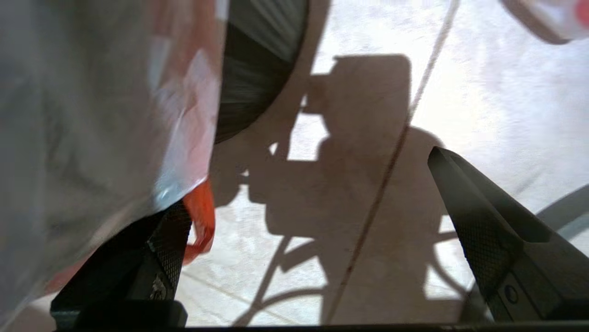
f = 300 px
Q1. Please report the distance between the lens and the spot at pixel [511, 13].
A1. around 159 mm

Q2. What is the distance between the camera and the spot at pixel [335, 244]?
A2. around 221 mm

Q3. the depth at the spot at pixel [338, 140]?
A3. around 205 mm

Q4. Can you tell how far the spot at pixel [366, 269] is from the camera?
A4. around 218 mm

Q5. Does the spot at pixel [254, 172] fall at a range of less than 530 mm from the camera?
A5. yep

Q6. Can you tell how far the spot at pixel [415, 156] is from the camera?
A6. around 193 mm

